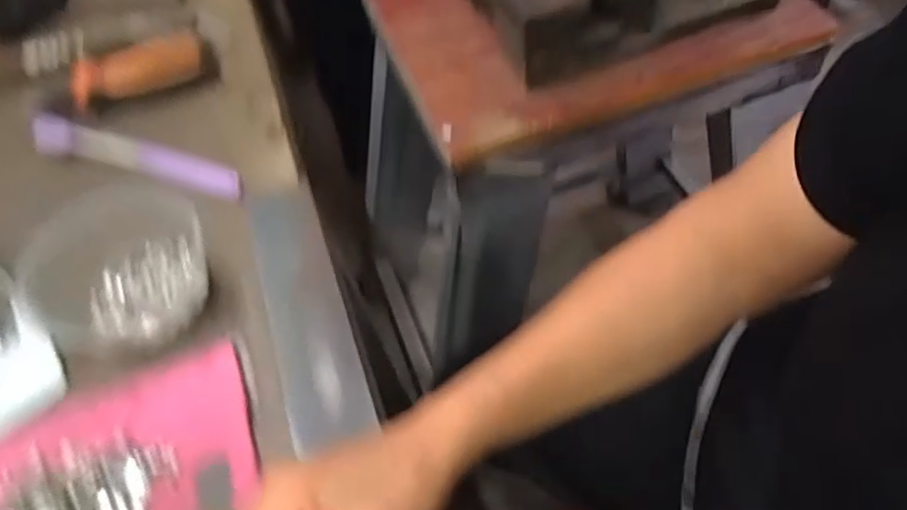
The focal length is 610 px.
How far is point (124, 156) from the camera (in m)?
0.466
